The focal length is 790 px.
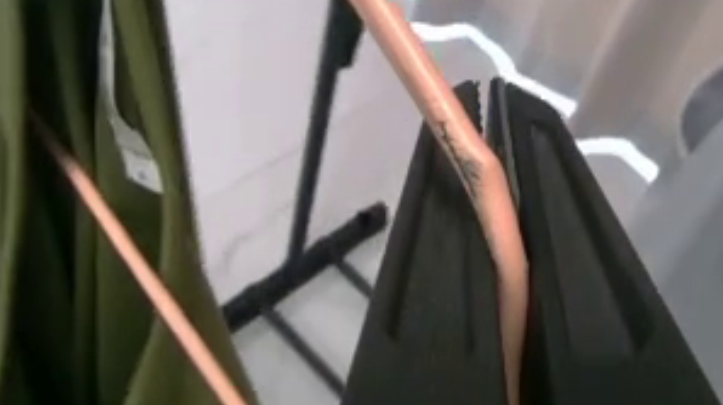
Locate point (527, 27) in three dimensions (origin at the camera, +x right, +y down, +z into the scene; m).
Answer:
(0.340, -0.357, 1.554)

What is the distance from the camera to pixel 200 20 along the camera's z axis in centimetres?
155.9

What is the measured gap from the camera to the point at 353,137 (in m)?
1.463

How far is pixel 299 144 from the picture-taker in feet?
4.669

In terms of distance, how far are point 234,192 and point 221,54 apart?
0.330 m

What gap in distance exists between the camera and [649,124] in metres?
1.475

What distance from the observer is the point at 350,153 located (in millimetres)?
1437

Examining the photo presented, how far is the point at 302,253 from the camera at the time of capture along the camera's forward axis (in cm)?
118.3

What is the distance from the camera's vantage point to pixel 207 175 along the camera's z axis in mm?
1348

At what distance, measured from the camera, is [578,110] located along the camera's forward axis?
1.481 metres

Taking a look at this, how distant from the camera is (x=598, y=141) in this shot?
1.522 metres

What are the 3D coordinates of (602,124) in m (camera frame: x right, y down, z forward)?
(0.476, -0.153, 1.503)

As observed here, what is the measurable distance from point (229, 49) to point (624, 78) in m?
0.758

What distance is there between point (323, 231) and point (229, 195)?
16.9 centimetres

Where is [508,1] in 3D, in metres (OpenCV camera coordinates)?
(0.302, -0.412, 1.557)
